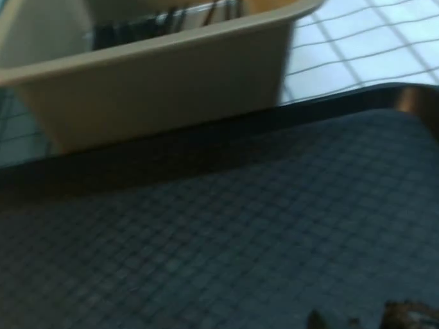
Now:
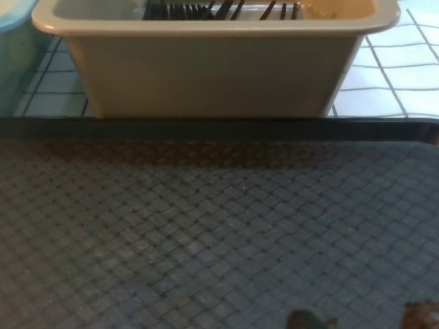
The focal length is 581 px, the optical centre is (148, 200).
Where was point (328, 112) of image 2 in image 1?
[283, 99]
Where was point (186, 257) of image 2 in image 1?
[166, 276]
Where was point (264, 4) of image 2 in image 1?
[208, 3]
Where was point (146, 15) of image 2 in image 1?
[95, 40]
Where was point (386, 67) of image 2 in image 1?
[335, 39]
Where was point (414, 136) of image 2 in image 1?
[371, 104]
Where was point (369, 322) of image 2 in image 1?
[353, 305]
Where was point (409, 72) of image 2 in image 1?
[357, 40]
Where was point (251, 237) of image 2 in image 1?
[226, 243]
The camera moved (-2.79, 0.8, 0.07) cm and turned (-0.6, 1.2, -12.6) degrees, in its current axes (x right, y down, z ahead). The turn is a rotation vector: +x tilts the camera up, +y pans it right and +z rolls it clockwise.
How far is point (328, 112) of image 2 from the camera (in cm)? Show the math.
In image 1: (283, 99)
Lens distortion: small
Corrected for the turn = (283, 99) rotated by (0.6, -1.2, 12.6) degrees = (290, 124)
Disparity in x = 290 - 328 = -38 px
Pixels from centre = 290 - 148 = 142 px
Depth = (focal length * move right - pixels from centre * move ahead) / disparity = (581 * (-2.79) - 142 * 0.07) / (-38) = (-1620.99 - 9.94) / (-38) = -1630.93 / (-38) = 42.9 cm
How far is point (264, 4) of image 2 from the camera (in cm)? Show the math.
In image 1: (208, 3)
Lens distortion: small
Corrected for the turn = (208, 3) rotated by (0.6, -1.2, 12.6) degrees = (238, 13)
Disparity in x = 238 - 264 = -26 px
Pixels from centre = 238 - 148 = 90 px
Depth = (focal length * move right - pixels from centre * move ahead) / disparity = (581 * (-2.79) - 90 * 0.07) / (-26) = (-1620.99 - 6.3) / (-26) = -1627.29 / (-26) = 62.6 cm
